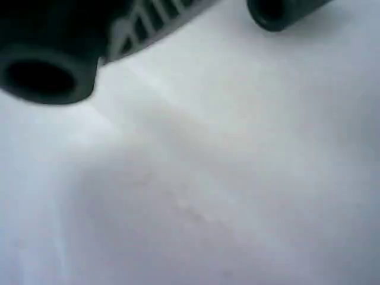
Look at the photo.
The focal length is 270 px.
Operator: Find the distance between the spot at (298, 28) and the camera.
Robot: about 5.3 in
